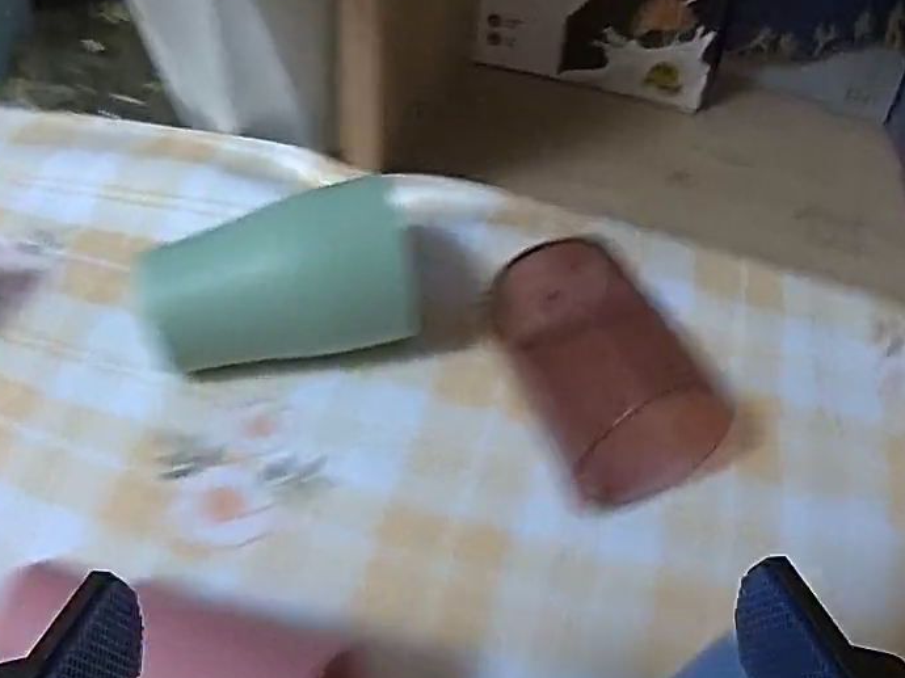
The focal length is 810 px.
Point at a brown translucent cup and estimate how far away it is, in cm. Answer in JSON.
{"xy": [615, 387], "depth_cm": 28.5}
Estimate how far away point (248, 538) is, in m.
0.297
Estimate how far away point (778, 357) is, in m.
0.372
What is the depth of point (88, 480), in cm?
30.8
